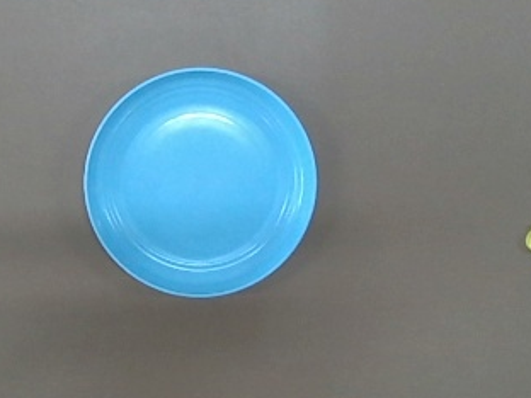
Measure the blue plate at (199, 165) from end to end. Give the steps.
Actual span ~ 19.5 cm
Opposite edges: (85, 182), (315, 182)
Span in pixels = 315 - 85 = 230 px
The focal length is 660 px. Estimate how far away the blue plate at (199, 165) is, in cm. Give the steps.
Depth = focal length * actual span / span in pixels = 660 * 19.5 / 230 = 56.0 cm
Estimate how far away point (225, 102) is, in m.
0.566
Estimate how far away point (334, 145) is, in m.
0.580
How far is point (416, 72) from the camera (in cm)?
57.3
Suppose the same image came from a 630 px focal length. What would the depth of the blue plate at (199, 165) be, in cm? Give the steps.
Depth = focal length * actual span / span in pixels = 630 * 19.5 / 230 = 53.4 cm
